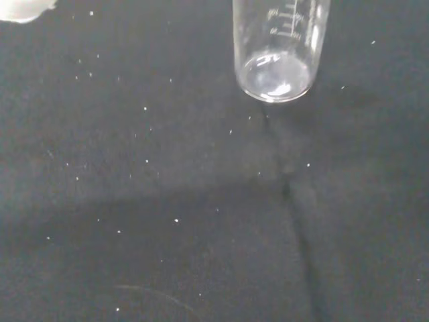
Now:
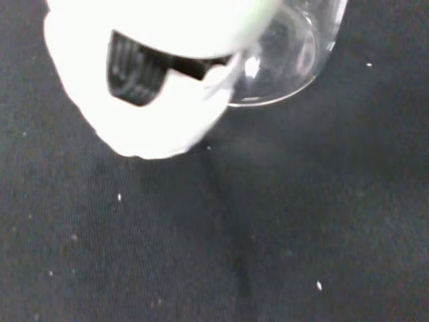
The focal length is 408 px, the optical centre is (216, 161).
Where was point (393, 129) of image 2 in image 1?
[351, 114]
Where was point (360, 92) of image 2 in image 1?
[339, 98]
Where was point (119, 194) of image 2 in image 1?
[230, 131]
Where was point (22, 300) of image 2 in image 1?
[195, 163]
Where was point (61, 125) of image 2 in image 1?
[205, 104]
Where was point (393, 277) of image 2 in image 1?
[341, 166]
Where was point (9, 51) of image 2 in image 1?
[180, 72]
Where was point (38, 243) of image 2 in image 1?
[199, 145]
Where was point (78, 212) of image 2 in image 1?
[214, 136]
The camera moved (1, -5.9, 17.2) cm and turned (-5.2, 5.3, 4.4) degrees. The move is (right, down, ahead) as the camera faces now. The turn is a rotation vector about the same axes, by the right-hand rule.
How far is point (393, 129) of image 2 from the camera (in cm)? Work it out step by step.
Same point in image 1: (351, 114)
Lens distortion: small
Corrected for the turn = (351, 114) rotated by (5.2, -5.3, -4.4) degrees = (307, 69)
Shift in x = 307 - 393 = -86 px
Pixels from centre = 307 - 216 = 91 px
Depth = (focal length * move right - pixels from centre * move ahead) / shift = (408 * 1 - 91 * 17.2) / (-86) = (408 - 1565.2) / (-86) = -1157.2 / (-86) = 13.5 cm
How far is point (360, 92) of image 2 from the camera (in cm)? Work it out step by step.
Same point in image 1: (339, 98)
Lens distortion: small
Corrected for the turn = (339, 98) rotated by (5.2, -5.3, -4.4) degrees = (294, 53)
Shift in x = 294 - 360 = -66 px
Pixels from centre = 294 - 216 = 78 px
Depth = (focal length * move right - pixels from centre * move ahead) / shift = (408 * 1 - 78 * 17.2) / (-66) = (408 - 1341.6) / (-66) = -933.6 / (-66) = 14.1 cm
